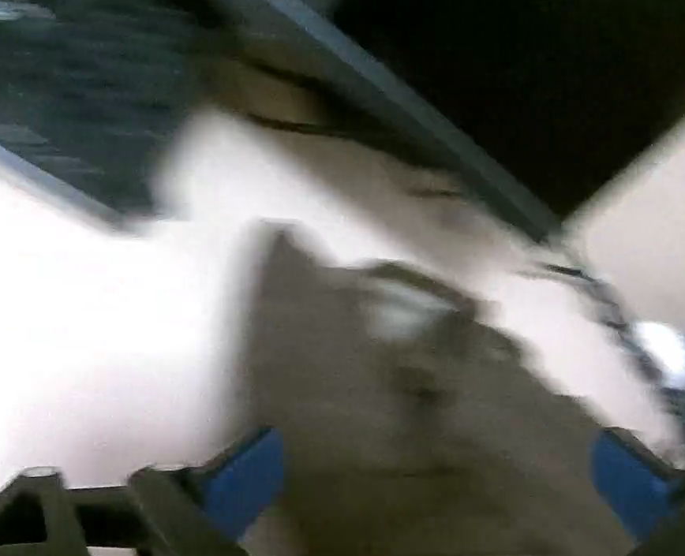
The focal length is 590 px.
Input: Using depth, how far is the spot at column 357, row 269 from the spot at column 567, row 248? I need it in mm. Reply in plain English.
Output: Straight-line distance, the spot at column 357, row 269 to the spot at column 567, row 248: 277 mm.
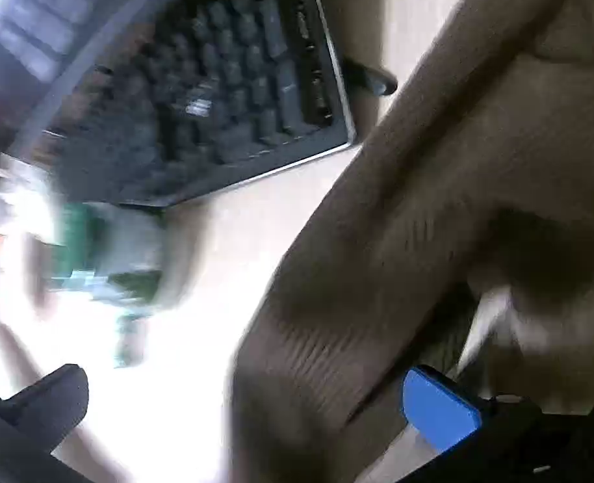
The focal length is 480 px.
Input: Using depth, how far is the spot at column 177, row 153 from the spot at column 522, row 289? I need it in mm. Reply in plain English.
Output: Straight-line distance, the spot at column 177, row 153 to the spot at column 522, row 289: 206 mm.
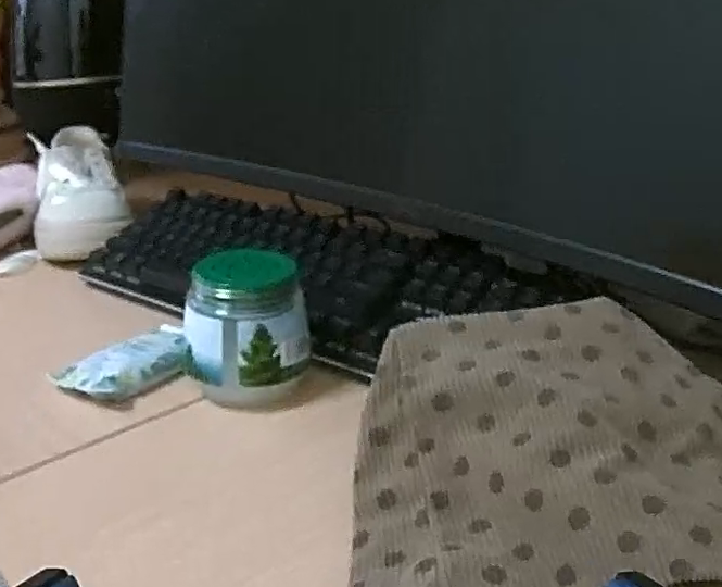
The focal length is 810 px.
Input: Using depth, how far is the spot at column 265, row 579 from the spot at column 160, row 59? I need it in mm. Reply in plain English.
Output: Straight-line distance, the spot at column 265, row 579 to the spot at column 160, row 59: 539 mm.
